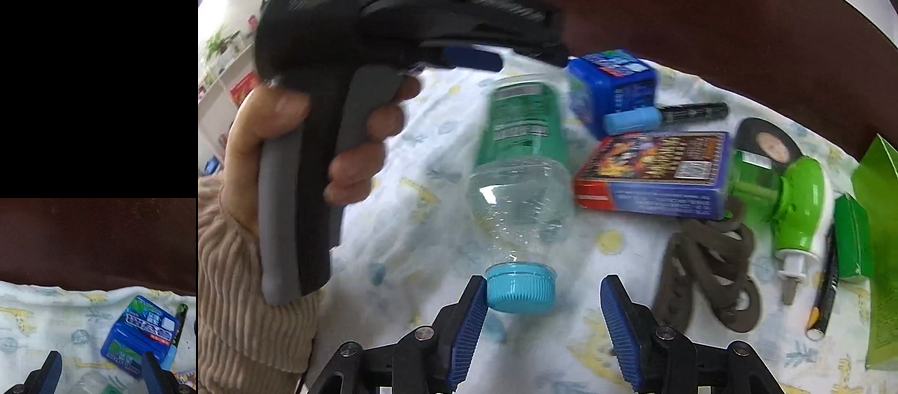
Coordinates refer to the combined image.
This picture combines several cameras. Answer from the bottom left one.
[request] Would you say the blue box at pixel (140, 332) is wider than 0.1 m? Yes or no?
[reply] no
